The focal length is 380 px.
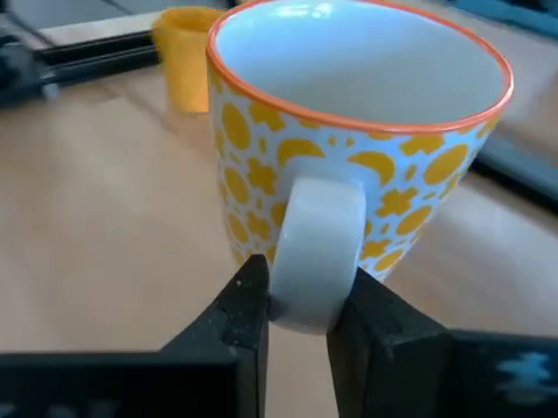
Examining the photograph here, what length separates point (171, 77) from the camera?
1.400 feet

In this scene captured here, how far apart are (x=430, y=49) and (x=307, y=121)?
74 millimetres

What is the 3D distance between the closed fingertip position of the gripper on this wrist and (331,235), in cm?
3.4

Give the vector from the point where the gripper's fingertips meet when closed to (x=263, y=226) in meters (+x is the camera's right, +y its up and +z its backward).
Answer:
(-0.008, 0.014, -0.001)

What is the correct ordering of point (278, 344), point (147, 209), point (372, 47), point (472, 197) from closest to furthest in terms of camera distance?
1. point (372, 47)
2. point (278, 344)
3. point (147, 209)
4. point (472, 197)

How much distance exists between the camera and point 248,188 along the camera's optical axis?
105 mm

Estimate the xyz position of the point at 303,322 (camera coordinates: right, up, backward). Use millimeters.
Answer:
(5, -25, -85)

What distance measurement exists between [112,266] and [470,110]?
25.4 centimetres

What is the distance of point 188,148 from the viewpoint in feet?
1.314

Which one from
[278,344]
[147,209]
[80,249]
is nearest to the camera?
[278,344]

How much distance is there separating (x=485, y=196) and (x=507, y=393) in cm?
42.7

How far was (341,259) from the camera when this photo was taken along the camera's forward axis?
7.9 cm

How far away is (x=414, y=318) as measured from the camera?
70 millimetres

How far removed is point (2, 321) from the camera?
0.762 feet

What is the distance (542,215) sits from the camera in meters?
0.406

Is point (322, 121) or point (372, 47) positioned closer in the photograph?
point (322, 121)

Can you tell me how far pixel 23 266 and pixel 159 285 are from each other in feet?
0.331

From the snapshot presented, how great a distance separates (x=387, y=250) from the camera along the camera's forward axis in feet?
0.370

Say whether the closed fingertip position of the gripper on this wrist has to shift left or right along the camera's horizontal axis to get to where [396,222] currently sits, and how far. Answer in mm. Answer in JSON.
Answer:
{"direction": "right", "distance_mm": 28}

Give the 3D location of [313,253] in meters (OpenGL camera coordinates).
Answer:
(0.007, -0.009, -0.079)

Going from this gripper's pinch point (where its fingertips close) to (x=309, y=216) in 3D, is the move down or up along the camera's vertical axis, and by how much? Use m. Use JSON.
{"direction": "up", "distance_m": 0.017}

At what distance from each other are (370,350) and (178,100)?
1.415ft

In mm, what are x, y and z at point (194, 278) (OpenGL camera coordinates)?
(-64, -52, -282)

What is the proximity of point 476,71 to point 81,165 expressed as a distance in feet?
1.133

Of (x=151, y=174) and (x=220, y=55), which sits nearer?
(x=220, y=55)

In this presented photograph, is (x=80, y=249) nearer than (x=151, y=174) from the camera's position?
Yes

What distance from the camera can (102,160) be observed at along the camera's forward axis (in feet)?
1.194
